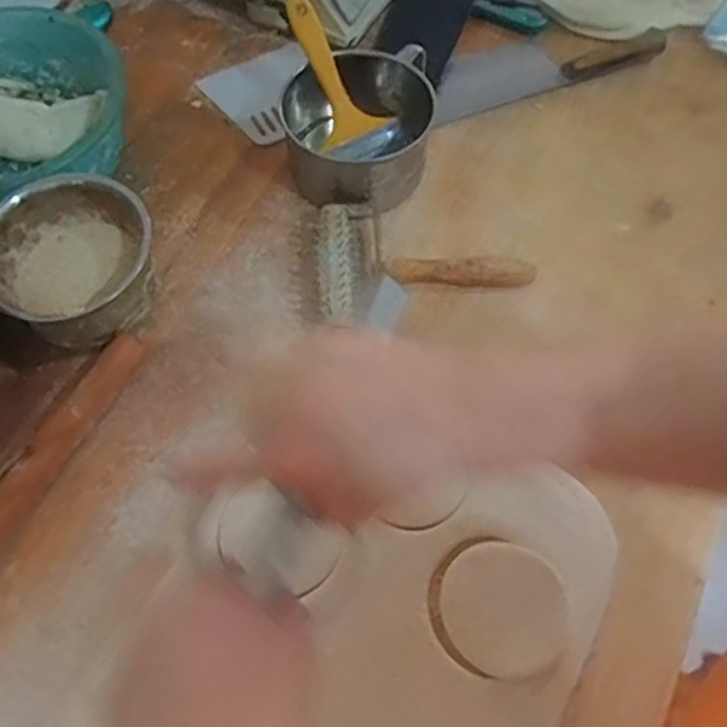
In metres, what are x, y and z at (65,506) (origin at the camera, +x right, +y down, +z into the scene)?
(-0.227, 0.109, 0.519)

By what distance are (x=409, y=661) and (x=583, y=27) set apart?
66.7cm

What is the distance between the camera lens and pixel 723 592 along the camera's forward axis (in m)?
0.512

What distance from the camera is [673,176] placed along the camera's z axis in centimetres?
68.0

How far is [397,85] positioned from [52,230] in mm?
335

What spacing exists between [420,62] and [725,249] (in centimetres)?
33.7

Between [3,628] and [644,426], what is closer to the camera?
[644,426]

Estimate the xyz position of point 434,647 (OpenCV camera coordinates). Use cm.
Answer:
(4.9, 19.6, 47.6)

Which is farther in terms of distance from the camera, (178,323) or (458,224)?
(458,224)

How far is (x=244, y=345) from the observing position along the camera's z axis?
1.924ft

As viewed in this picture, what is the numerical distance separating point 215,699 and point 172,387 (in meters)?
0.327

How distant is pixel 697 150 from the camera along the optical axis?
0.689 meters

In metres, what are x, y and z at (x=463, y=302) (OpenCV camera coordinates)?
(0.089, -0.055, 0.613)

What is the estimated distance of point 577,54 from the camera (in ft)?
2.462

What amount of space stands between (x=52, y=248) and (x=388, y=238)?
295 mm

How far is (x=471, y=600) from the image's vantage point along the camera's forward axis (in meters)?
0.499

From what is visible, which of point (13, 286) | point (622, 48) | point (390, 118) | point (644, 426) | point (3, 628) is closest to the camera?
point (644, 426)

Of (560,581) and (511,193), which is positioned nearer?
(560,581)

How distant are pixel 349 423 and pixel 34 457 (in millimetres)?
310

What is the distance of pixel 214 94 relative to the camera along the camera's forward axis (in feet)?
2.306

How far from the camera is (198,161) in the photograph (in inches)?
26.57

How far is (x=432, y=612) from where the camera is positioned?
19.56 inches

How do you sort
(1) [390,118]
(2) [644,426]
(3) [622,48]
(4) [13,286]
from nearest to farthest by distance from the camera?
(2) [644,426] < (4) [13,286] < (1) [390,118] < (3) [622,48]
